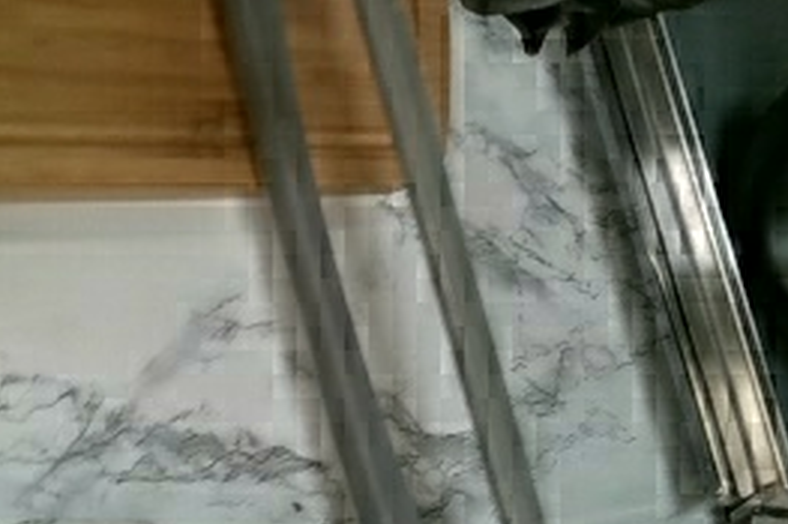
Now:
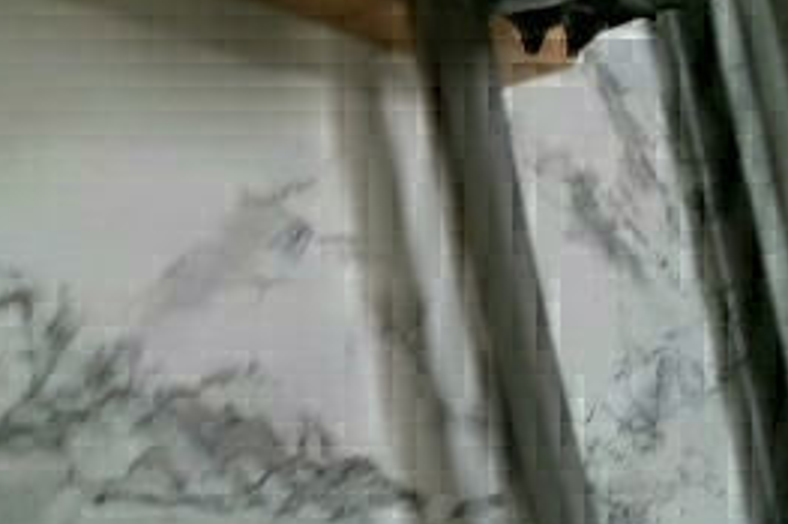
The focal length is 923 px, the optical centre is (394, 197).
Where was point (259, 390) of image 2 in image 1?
[208, 418]
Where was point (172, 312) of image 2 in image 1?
[152, 386]
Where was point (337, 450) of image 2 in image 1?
[261, 444]
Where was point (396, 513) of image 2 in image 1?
[306, 475]
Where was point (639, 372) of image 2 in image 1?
[539, 362]
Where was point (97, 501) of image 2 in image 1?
[118, 482]
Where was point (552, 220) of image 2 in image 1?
hidden
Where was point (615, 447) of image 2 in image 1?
hidden
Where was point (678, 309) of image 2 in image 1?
[585, 309]
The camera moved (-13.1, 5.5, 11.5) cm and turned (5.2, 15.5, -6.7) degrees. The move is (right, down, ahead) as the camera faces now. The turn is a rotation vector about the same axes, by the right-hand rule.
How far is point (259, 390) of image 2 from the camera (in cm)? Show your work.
Match in image 1: (208, 418)
Lens distortion: small
With the camera's turn undone = (208, 418) rotated by (-5.2, -15.5, 6.7) degrees = (-118, 495)
Parallax in x = -118 - 259 = -377 px
Pixels from centre = -118 - 394 = -512 px
Depth = (focal length * move right - pixels from centre * move ahead) / parallax = (923 * (-13.1) - (-512) * 11.5) / (-377) = (-12091.3 - (-5888)) / (-377) = -6203.3 / (-377) = 16.5 cm
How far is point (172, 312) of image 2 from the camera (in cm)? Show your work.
Match in image 1: (152, 386)
Lens distortion: small
With the camera's turn undone = (152, 386) rotated by (-5.2, -15.5, 6.7) degrees = (-183, 455)
Parallax in x = -183 - 172 = -355 px
Pixels from centre = -183 - 394 = -577 px
Depth = (focal length * move right - pixels from centre * move ahead) / parallax = (923 * (-13.1) - (-577) * 11.5) / (-355) = (-12091.3 - (-6635.5)) / (-355) = -5455.8 / (-355) = 15.4 cm
